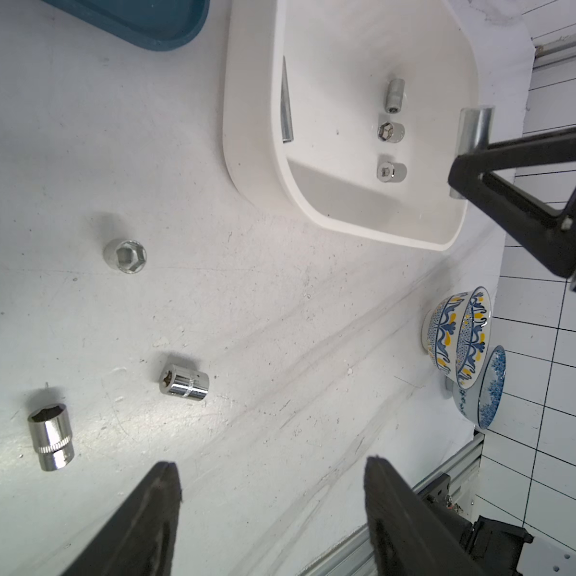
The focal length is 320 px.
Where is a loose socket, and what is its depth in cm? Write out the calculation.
Pixel: (185, 381)
Edges: (160, 376), (209, 388)
Size in pixels = sqrt((209 - 160)^2 + (388 - 376)^2) = 50 px
Actual size: about 3.1 cm
Depth = focal length * actual size / size in pixels = 320 * 3.1 / 50 = 19.8 cm
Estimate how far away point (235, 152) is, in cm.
18.5
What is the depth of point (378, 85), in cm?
29.1
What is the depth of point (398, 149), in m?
0.318
